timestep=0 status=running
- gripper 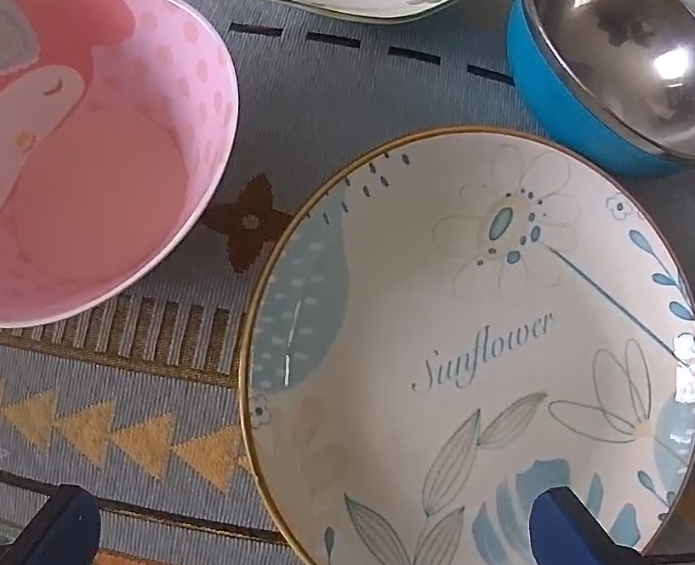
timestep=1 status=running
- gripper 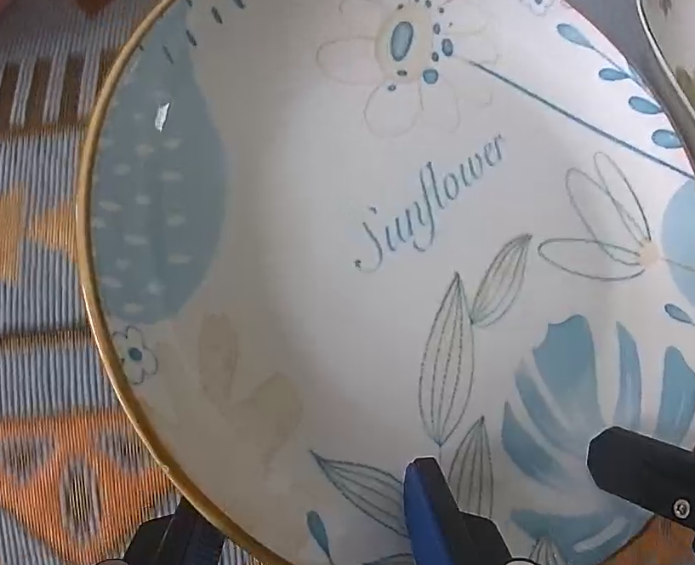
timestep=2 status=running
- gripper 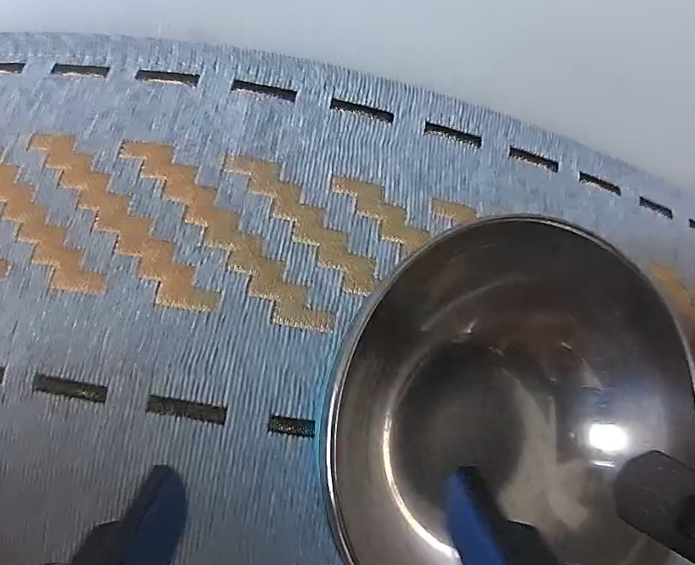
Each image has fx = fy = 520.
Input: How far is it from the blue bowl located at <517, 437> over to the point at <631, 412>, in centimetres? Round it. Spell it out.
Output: Four centimetres
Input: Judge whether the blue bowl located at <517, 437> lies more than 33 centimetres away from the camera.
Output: No
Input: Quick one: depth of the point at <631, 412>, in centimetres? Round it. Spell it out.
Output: Fourteen centimetres
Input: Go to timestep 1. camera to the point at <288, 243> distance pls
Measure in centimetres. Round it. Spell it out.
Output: Thirteen centimetres
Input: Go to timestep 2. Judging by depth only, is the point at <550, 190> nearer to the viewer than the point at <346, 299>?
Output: No
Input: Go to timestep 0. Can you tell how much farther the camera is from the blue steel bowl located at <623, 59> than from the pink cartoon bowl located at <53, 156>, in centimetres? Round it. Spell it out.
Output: Four centimetres
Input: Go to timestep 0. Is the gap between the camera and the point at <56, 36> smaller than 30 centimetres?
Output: Yes
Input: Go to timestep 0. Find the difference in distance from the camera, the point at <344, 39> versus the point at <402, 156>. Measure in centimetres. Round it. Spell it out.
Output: Five centimetres
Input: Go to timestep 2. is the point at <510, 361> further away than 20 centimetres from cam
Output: No
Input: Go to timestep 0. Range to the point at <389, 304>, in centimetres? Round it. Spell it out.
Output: Twenty-two centimetres
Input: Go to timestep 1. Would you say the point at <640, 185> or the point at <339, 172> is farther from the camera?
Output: The point at <640, 185>
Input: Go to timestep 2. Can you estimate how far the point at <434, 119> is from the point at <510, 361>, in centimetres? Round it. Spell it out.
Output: Eleven centimetres
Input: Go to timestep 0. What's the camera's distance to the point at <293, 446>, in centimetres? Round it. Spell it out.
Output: Twenty centimetres
